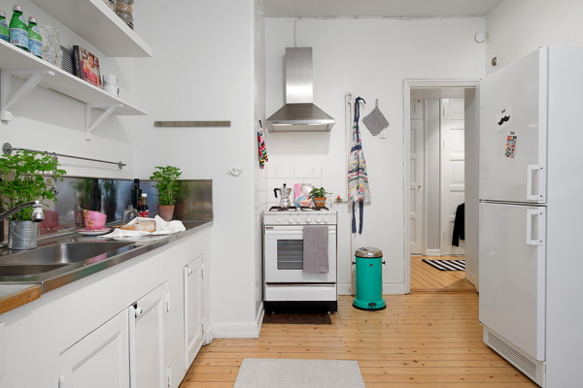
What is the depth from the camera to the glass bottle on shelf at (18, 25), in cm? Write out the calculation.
Opposite edges: (17, 4), (20, 48)
Real size parallel to the image plane ≈ 16.2 cm
Apparent size = √((20 - 17)² + (48 - 4)²) = 44 px
Focal length ≈ 350 px
Depth = focal length × real size / apparent size = 350 × 16.2 / 44 = 128.9 cm
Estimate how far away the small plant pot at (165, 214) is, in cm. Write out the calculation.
Opposite edges: (157, 208), (174, 208)
Real size parallel to the image plane ≈ 11.6 cm
Apparent size = 174 - 157 = 17 px
Depth = focal length × real size / apparent size = 350 × 11.6 / 17 = 238.8 cm
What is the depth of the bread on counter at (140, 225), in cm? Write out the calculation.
Opposite edges: (121, 226), (155, 229)
Real size parallel to the image plane ≈ 18.2 cm
Apparent size = √((155 - 121)² + (229 - 226)²) = 34 px
Depth = focal length × real size / apparent size = 350 × 18.2 / 34 = 187.4 cm
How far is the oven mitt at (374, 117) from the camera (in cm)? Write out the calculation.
Opposite edges: (377, 99), (373, 135)
Real size parallel to the image plane ≈ 39.4 cm
Apparent size = √((377 - 373)² + (135 - 99)²) = 36 px
Depth = focal length × real size / apparent size = 350 × 39.4 / 36 = 383.1 cm
